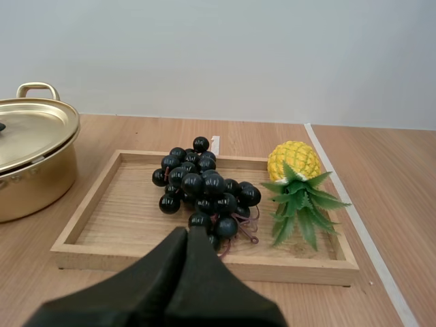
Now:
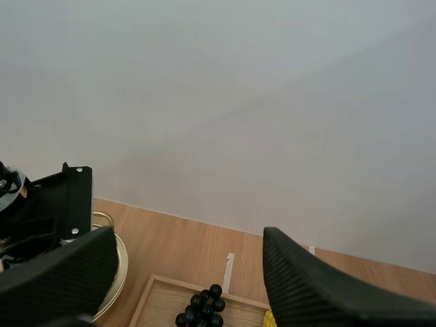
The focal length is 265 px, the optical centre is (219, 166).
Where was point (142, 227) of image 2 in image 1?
[102, 127]
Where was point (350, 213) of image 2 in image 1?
[343, 58]
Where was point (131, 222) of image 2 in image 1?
[89, 125]
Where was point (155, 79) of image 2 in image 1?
out of view
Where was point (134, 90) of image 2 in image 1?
out of view
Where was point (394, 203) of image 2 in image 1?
[389, 28]
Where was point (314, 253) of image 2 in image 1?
[311, 129]
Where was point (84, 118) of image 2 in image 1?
out of view
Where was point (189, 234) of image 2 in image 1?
[161, 127]
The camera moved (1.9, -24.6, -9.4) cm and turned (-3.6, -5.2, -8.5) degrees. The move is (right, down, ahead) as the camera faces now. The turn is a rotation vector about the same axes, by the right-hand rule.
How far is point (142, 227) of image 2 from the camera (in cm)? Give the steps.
In image 1: (102, 127)
Lens distortion: small
Without the rotation = (102, 127) rotated by (3.6, 5.2, 8.5) degrees = (136, 97)
Parallax in y = 97 - 227 = -130 px
Pixels from centre = 97 - 166 = -69 px
Depth = (focal length · move down - pixels from centre · move ahead) / parallax = (265 · (-24.6) - (-69) · (-9.4)) / (-130) = (-6519 - 648.6) / (-130) = -7167.6 / (-130) = 55.1 cm
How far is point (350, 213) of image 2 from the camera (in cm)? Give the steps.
In image 1: (343, 58)
Lens distortion: small
Without the rotation = (343, 58) rotated by (3.6, 5.2, 8.5) degrees = (395, 55)
Parallax in y = 55 - 213 = -158 px
Pixels from centre = 55 - 166 = -111 px
Depth = (focal length · move down - pixels from centre · move ahead) / parallax = (265 · (-24.6) - (-111) · (-9.4)) / (-158) = (-6519 - 1043.4) / (-158) = -7562.4 / (-158) = 47.9 cm
